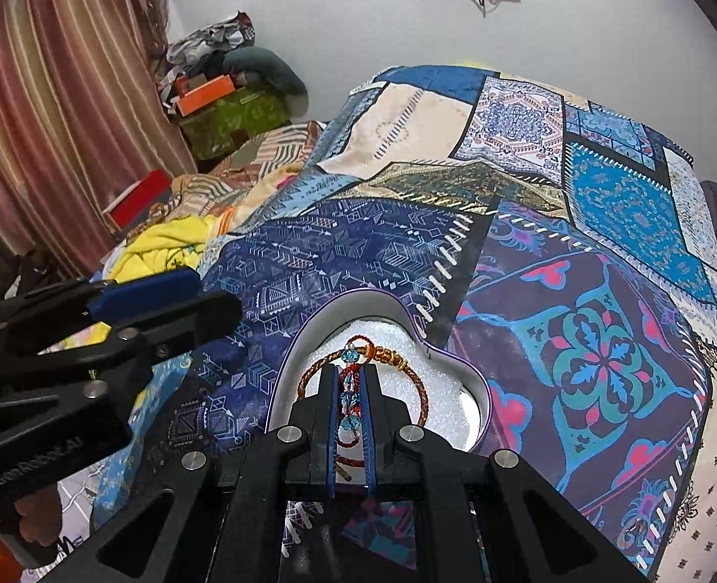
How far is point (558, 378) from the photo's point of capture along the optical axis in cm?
12.8

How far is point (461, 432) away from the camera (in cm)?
11.9

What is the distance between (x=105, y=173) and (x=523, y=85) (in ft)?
6.09

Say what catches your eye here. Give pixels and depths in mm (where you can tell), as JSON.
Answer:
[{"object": "heart box", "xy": [298, 358], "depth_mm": 148}, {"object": "bracelet", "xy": [422, 393]}]

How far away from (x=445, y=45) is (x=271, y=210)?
120.5cm

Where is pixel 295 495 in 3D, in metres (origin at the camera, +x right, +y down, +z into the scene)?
(-0.015, 0.052, 0.064)

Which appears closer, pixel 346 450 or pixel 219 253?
pixel 346 450

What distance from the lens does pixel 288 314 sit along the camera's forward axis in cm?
19.1

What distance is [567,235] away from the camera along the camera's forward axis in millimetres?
190

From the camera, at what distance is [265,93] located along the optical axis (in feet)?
4.29

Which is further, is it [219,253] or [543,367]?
[219,253]

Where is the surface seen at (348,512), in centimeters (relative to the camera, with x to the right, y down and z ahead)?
(-0.3, 10.5, 11.9)

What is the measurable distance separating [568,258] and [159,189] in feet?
4.09

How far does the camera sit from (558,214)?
22.6 cm

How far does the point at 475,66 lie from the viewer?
948mm

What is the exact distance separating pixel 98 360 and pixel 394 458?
0.09m

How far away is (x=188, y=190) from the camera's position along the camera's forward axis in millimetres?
789
